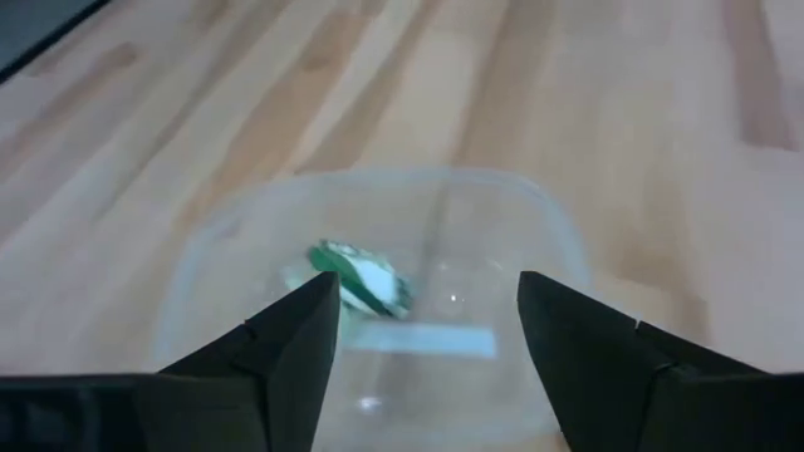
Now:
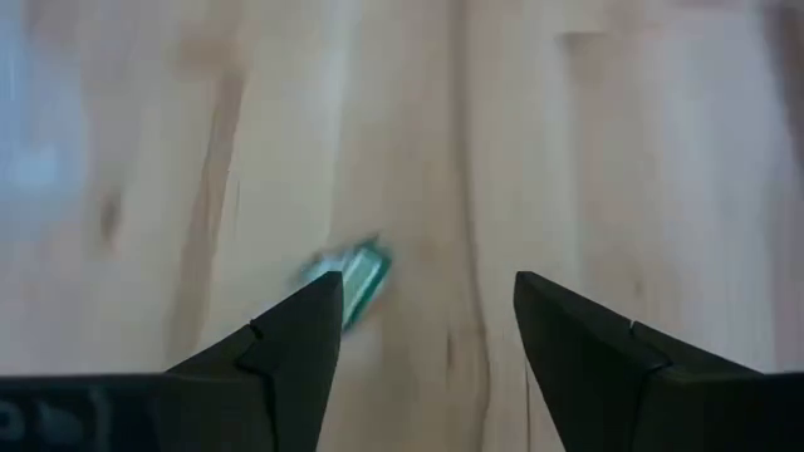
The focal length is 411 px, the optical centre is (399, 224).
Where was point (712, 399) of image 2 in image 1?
on the gripper
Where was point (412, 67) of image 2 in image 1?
out of view
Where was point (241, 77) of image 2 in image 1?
[703, 305]
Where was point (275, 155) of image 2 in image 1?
hidden
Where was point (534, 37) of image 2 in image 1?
out of view
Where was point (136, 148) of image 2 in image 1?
hidden
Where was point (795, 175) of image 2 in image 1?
out of view
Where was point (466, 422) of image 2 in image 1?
out of view
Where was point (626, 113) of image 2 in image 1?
out of view
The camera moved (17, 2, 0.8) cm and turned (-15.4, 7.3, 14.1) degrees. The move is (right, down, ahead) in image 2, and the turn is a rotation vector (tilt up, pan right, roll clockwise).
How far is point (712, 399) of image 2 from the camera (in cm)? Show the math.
Match in image 1: it moves with the camera, so can't triangulate
Estimated depth: about 4.9 cm
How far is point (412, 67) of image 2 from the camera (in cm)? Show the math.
Match in image 1: out of view, so can't triangulate
Estimated depth: about 16.7 cm
